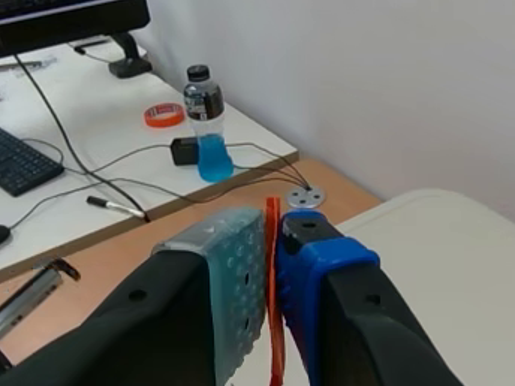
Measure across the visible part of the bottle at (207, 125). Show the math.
Actual span ≈ 23.3 cm
Endpoints: (198, 65), (216, 181)
Apparent span = √((216 - 198)² + (181 - 65)²) = 117 px
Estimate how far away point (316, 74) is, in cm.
109.9
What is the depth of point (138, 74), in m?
1.648
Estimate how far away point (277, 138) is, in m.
1.299
